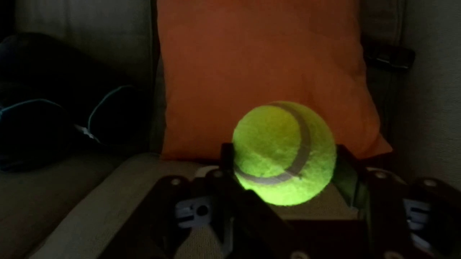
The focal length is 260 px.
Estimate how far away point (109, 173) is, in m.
0.59
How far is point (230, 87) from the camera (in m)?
0.45
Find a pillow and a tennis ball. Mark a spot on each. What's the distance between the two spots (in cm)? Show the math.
Pillow: at (259, 72), depth ~ 42.1 cm
Tennis ball: at (281, 144), depth ~ 14.6 cm
Offset in the image plane ~ 10.1 cm
Depth offset = 42.1 - 14.6 = 27.5 cm
Total distance = sqrt(offset in the image plane**2 + depth offset**2) = sqrt(10.1**2 + 27.5**2) = 29.3 cm
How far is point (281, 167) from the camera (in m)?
0.14
